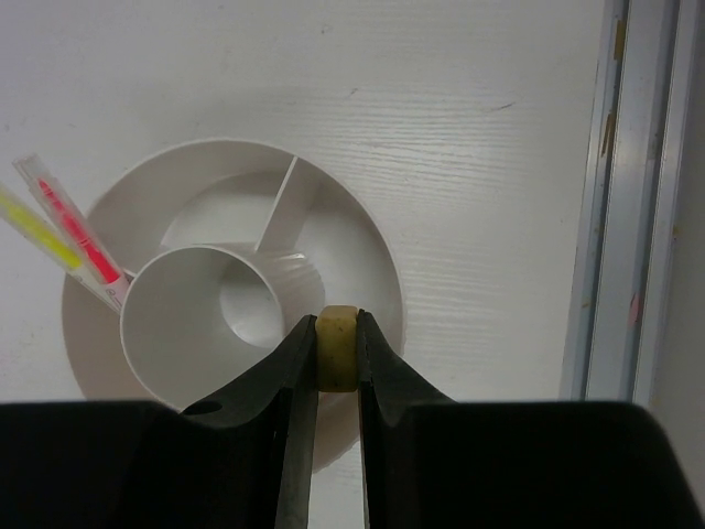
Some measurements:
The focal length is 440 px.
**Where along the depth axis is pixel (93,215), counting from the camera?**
Seen from the camera, pixel (93,215) lies at a depth of 7 inches.

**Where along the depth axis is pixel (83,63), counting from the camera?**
Seen from the camera, pixel (83,63) lies at a depth of 11 inches.

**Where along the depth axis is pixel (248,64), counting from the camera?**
Seen from the camera, pixel (248,64) lies at a depth of 11 inches.

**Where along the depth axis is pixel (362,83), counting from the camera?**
Seen from the camera, pixel (362,83) lies at a depth of 10 inches.

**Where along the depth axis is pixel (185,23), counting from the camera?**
Seen from the camera, pixel (185,23) lies at a depth of 11 inches.

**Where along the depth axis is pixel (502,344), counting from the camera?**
Seen from the camera, pixel (502,344) lies at a depth of 10 inches.

